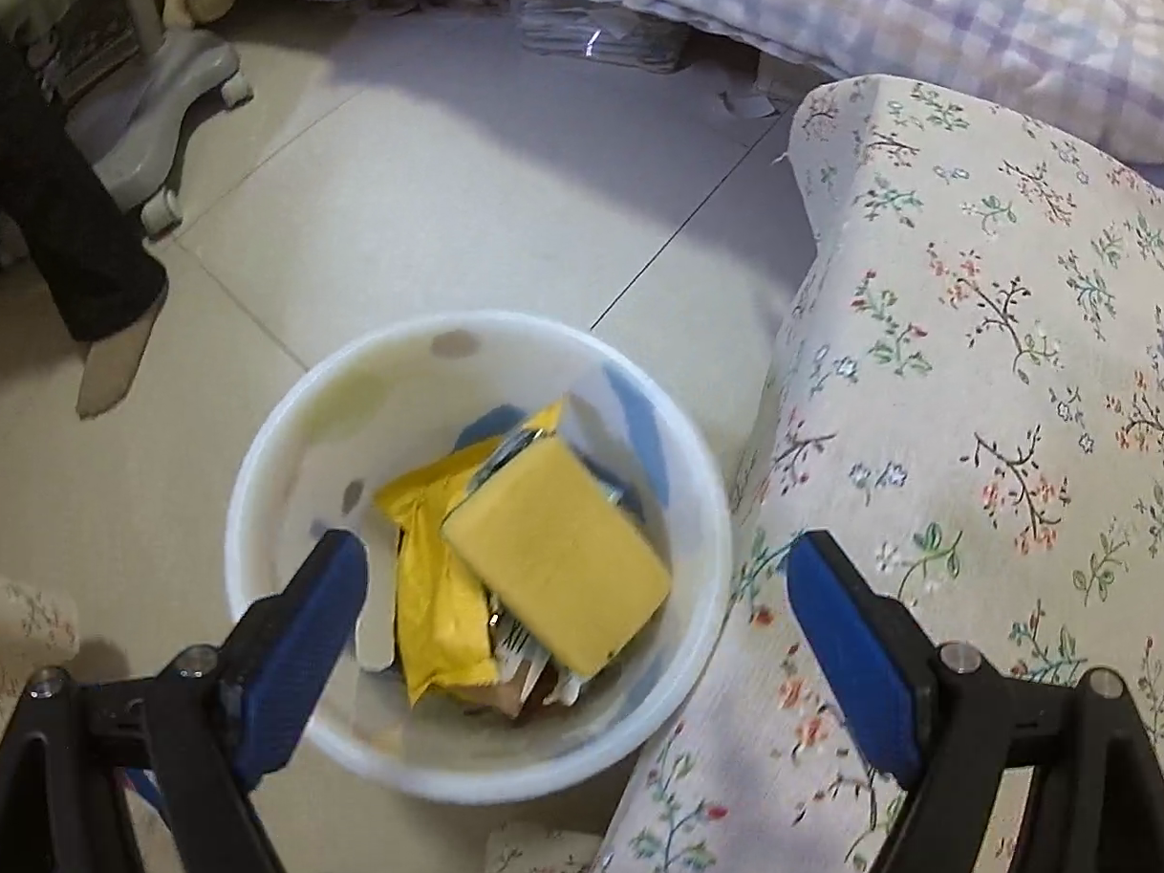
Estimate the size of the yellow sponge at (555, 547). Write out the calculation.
Real size ≈ 8.7 cm
Edge pixels: (491, 477), (635, 634)
Size in pixels = √((635 - 491)² + (634 - 477)²) = 213 px
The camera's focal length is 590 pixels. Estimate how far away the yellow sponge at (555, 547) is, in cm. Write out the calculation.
Distance from the camera = focal length · real size / size in pixels = 590 · 8.7 / 213 = 24.1 cm
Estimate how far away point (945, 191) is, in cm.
26.1
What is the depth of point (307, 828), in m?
0.365
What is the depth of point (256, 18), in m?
1.032
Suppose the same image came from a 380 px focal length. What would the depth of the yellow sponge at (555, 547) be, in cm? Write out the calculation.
Distance from the camera = focal length · real size / size in pixels = 380 · 8.7 / 213 = 15.5 cm
